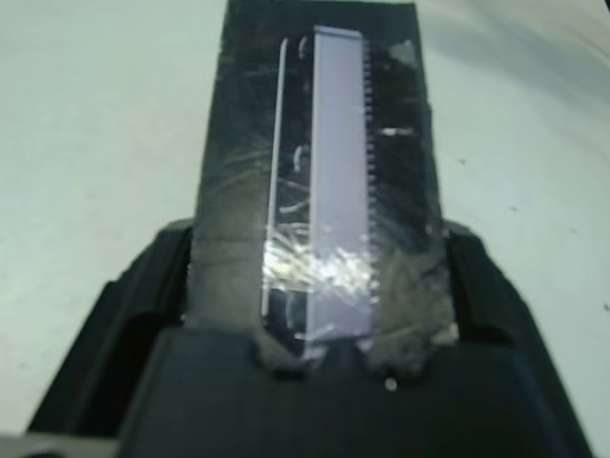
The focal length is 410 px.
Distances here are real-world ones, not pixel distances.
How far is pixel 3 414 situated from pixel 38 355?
0.014m

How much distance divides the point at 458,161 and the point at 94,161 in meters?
0.162

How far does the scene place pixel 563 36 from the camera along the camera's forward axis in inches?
14.07

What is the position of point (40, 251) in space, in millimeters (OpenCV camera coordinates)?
(-71, 6, 111)

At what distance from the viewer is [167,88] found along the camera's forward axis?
0.157 metres

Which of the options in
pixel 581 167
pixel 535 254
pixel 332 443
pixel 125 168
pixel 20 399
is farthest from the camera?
pixel 581 167

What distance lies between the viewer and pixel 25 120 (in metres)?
0.129

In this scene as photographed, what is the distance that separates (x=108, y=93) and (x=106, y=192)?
40mm

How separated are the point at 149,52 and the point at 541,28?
1.075ft

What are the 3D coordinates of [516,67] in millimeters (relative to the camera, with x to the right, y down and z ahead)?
(146, -111, 289)

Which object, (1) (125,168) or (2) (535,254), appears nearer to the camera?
(1) (125,168)

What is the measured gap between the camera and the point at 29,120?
0.129 metres

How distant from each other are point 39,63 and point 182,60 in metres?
0.049

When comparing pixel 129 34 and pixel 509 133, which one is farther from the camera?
pixel 509 133

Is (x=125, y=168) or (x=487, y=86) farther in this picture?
(x=487, y=86)

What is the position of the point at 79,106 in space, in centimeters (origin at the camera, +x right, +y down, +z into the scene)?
(-7.3, -4.0, 13.9)

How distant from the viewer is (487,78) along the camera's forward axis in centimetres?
26.4

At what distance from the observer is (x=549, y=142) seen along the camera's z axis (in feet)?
0.839

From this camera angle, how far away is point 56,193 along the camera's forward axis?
0.121 meters

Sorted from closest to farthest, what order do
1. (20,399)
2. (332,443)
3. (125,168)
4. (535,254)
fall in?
(332,443) < (20,399) < (125,168) < (535,254)

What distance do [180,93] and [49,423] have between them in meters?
0.128

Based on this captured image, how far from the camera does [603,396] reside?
0.166 metres

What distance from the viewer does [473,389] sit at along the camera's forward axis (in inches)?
2.04
